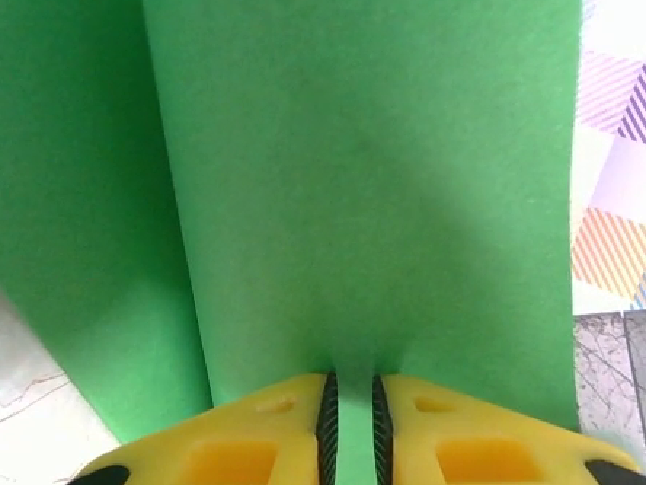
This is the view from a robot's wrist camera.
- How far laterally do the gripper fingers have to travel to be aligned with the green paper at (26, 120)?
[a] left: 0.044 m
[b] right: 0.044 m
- a
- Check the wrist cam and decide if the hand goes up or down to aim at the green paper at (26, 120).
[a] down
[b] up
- b
